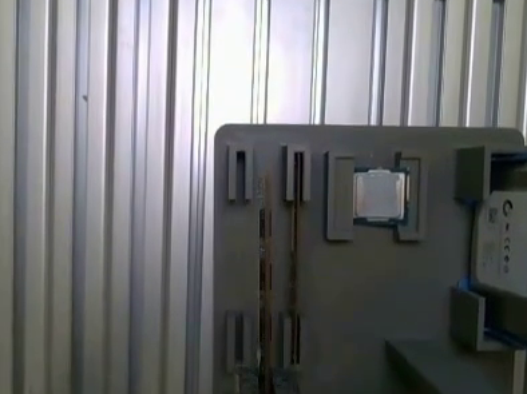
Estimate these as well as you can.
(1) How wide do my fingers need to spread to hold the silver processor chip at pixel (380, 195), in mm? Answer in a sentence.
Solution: Measured across, the silver processor chip at pixel (380, 195) comes to 34mm.
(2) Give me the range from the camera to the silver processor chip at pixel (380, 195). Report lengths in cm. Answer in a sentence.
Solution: The z-distance from the camera to the silver processor chip at pixel (380, 195) is 33.9cm.
